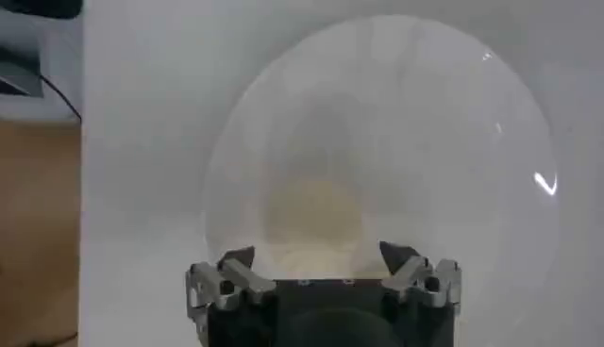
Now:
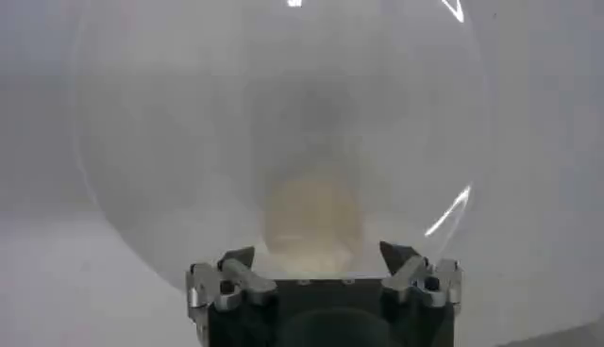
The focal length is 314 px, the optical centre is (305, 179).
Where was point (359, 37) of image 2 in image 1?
[448, 148]
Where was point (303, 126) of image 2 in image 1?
[390, 223]
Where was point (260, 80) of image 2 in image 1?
[360, 181]
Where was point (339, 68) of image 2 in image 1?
[427, 174]
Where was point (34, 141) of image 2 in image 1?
[170, 222]
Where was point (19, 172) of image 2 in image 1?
[155, 246]
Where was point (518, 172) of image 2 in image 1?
[574, 274]
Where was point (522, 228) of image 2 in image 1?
[572, 327]
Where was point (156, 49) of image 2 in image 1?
[278, 151]
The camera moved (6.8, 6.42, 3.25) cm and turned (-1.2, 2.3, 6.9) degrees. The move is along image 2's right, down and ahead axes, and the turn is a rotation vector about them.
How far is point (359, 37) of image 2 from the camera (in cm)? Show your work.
Match in image 1: (448, 148)
Lens distortion: small
Corrected for the turn = (448, 148) rotated by (1.2, -2.3, -6.9) degrees = (428, 126)
Parallax in y = 126 - 37 = 89 px
Pixels from centre = 126 - 179 = -53 px
Depth = (focal length * move down - pixels from centre * move ahead) / parallax = (314 * 6.42 - (-53) * 3.25) / 89 = (2015.88 - (-172.25)) / 89 = 2188.13 / 89 = 24.6 cm
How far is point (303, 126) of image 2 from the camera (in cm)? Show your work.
Match in image 1: (390, 223)
Lens distortion: small
Corrected for the turn = (390, 223) rotated by (1.2, -2.3, -6.9) degrees = (381, 206)
Parallax in y = 206 - 126 = 80 px
Pixels from centre = 206 - 179 = 27 px
Depth = (focal length * move down - pixels from centre * move ahead) / parallax = (314 * 6.42 - 27 * 3.25) / 80 = (2015.88 - 87.75) / 80 = 1928.13 / 80 = 24.1 cm
